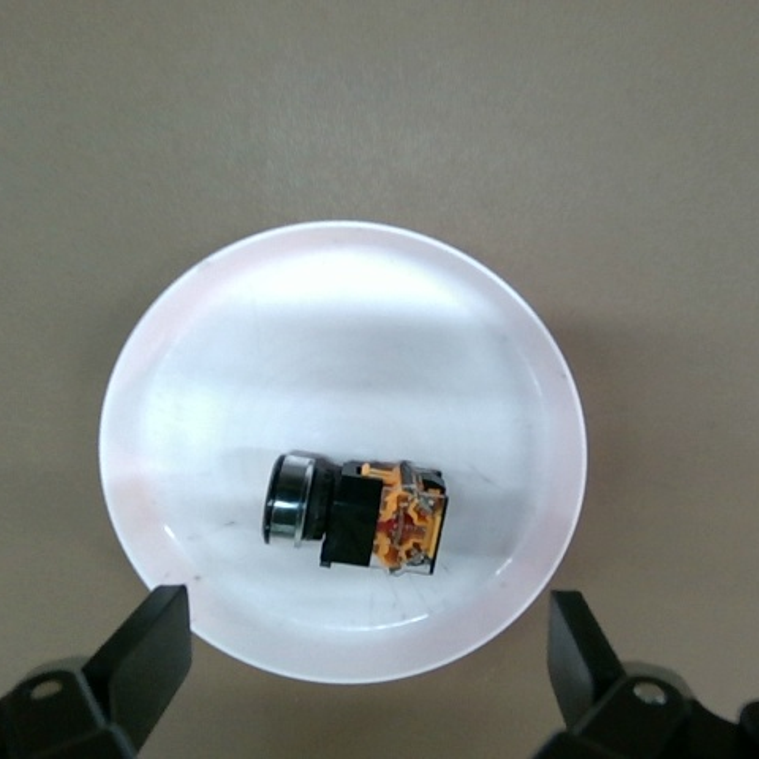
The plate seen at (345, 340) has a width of 0.183m.
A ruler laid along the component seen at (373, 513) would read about 0.065m.
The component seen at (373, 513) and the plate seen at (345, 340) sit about 0.067m from each other.
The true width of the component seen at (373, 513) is 0.039m.
